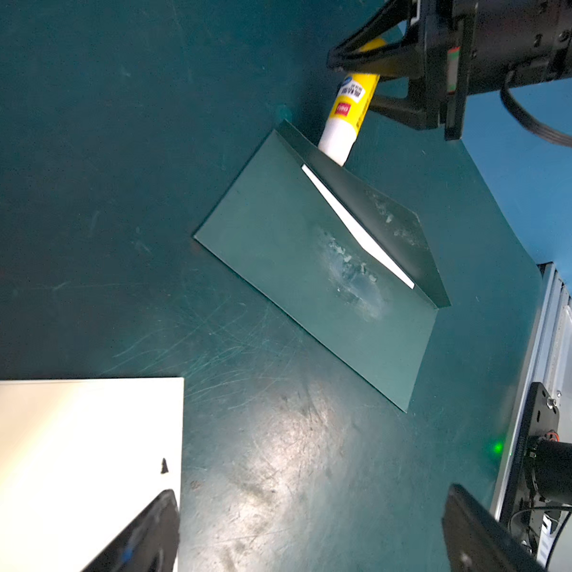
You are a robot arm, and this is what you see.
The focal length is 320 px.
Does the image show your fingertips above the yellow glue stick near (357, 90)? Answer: No
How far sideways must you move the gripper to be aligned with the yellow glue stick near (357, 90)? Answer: 1.3 inches right
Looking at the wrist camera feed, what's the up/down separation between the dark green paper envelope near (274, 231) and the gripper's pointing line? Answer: 1.1 inches up
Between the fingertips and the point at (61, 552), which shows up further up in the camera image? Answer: The fingertips
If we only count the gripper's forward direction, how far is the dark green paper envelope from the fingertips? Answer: ~6.6 inches
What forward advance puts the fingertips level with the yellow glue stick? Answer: ~8.6 inches
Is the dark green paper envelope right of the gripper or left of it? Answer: Left
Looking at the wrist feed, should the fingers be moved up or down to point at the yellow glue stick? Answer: Up
